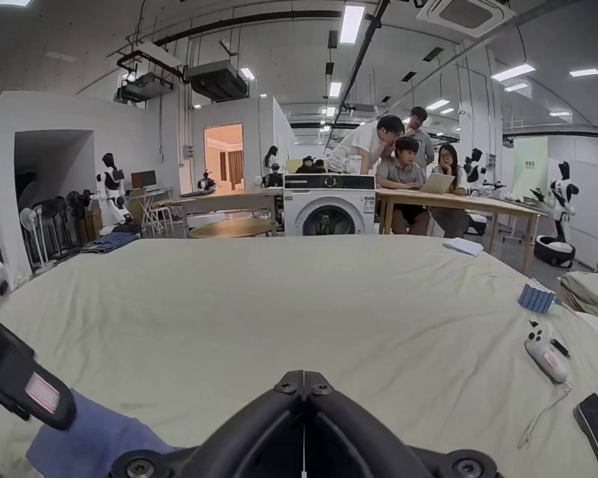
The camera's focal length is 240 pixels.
depth from camera for pixel (389,69)
Tell me briefly.
Close to 6.93 m.
depth from camera for pixel (150,93)
Tell me briefly.
Close to 4.49 m.
depth from camera for pixel (444,221)
Tell me briefly.
Close to 2.12 m.
depth from camera for pixel (469,170)
Tell me briefly.
Close to 3.34 m.
depth from camera for pixel (315,83)
Tell me briefly.
Close to 7.30 m.
depth from camera for pixel (168,279)
Tell me briefly.
Close to 0.60 m.
